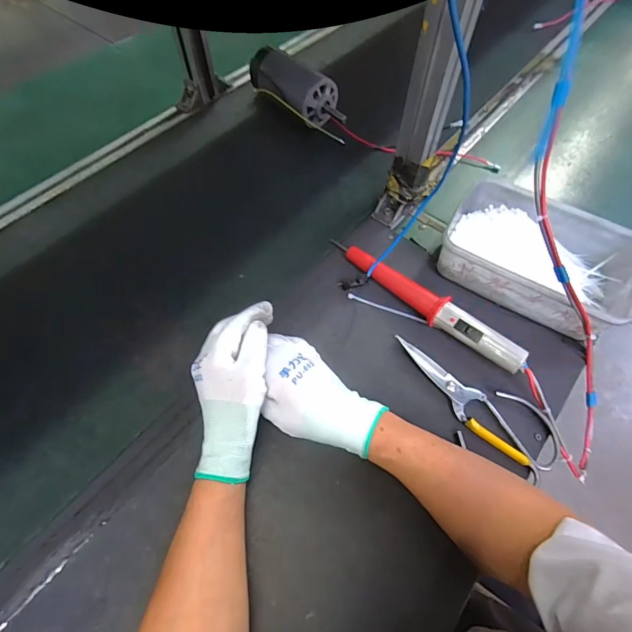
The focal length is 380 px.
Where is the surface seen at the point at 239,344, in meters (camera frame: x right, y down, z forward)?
(-0.078, 0.029, 0.383)

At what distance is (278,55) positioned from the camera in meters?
0.670

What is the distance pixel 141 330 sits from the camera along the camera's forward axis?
1.585 ft

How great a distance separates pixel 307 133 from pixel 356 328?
1.320 ft

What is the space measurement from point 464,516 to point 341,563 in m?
0.129

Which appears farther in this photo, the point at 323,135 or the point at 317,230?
the point at 323,135

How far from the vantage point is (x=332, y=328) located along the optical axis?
482 millimetres

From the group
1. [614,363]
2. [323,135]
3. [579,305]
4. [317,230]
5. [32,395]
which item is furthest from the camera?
[614,363]

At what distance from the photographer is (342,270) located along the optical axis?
0.521m

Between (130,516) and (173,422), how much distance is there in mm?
96

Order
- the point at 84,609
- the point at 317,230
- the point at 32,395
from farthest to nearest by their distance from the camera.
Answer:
the point at 317,230
the point at 32,395
the point at 84,609

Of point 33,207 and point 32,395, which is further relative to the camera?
point 33,207

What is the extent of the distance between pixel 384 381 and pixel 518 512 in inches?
7.15

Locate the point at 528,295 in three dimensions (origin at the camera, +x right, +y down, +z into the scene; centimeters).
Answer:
(25.5, -2.4, 45.3)

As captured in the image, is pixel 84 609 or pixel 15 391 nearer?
pixel 84 609

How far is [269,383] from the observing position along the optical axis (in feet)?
1.230

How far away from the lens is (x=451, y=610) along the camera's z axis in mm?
348

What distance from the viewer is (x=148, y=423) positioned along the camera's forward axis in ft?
1.376

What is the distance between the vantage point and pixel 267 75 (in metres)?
0.678

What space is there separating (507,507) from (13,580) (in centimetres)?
45.0

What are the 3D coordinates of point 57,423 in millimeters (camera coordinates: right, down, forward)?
(-292, 121, 427)

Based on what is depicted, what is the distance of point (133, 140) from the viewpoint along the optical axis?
2.199 ft

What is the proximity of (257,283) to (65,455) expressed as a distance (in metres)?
0.292
